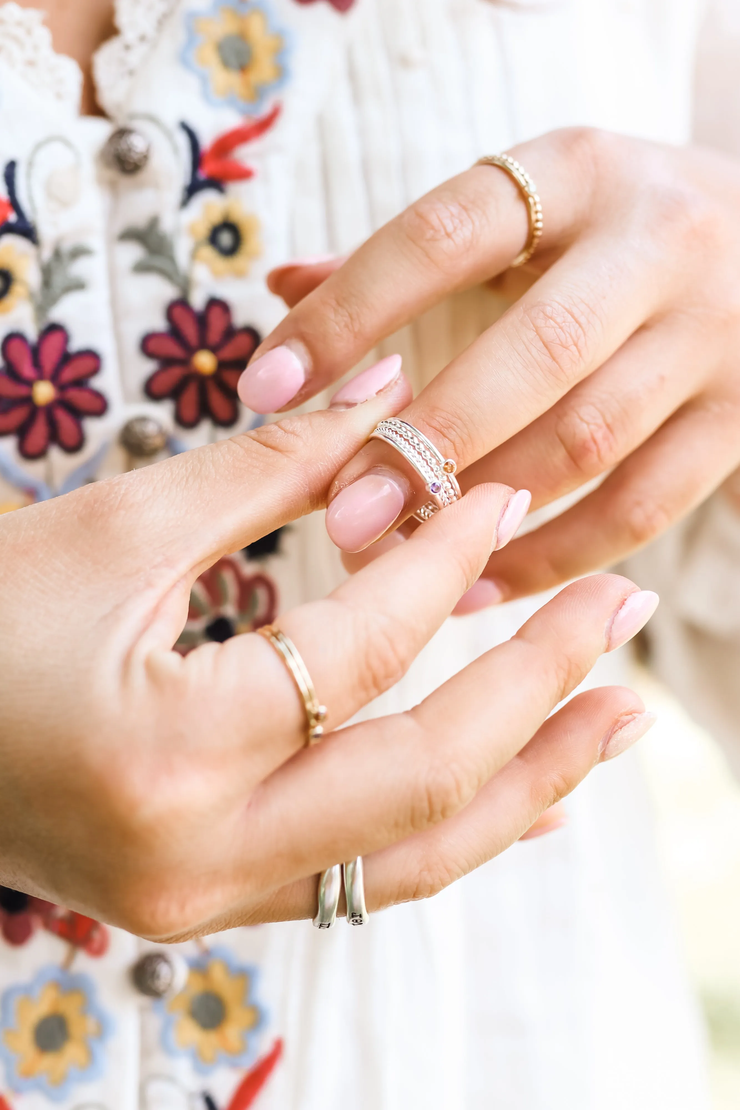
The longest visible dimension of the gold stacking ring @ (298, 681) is 1.9 centimetres.
